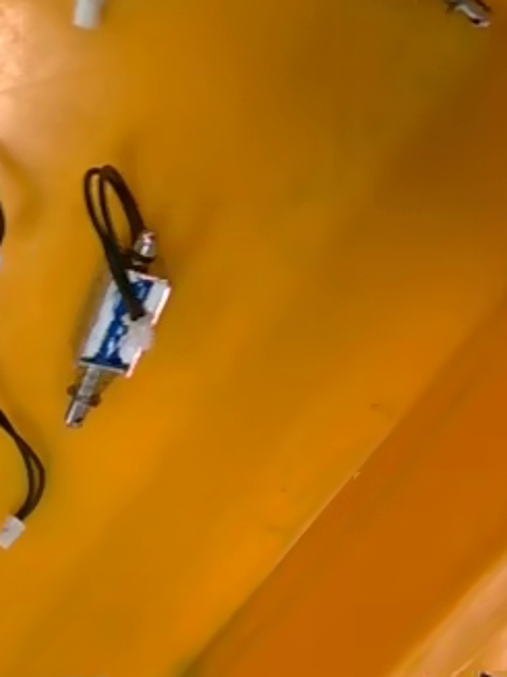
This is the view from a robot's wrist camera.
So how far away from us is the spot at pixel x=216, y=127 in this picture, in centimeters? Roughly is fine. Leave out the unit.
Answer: 20
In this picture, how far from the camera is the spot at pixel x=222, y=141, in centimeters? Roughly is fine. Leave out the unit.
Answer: 20
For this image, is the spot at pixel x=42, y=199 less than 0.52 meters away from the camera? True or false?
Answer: true
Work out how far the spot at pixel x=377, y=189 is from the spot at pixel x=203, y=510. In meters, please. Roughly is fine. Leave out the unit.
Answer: 0.11
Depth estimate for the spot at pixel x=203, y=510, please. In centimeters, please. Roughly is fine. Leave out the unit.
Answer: 25
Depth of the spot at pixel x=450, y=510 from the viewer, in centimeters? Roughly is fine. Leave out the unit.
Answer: 21
